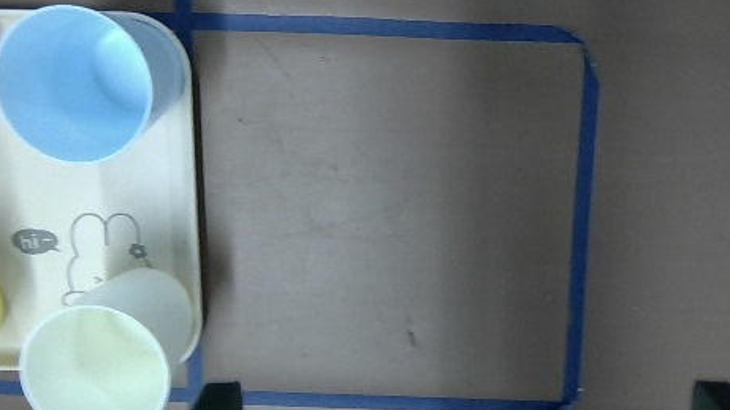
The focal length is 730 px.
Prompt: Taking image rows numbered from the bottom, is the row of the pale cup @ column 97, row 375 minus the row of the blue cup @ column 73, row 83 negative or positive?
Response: negative

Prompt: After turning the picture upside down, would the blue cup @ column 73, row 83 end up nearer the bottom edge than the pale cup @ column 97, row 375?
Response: yes

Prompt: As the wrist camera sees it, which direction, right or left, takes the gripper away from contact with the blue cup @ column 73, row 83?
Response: right

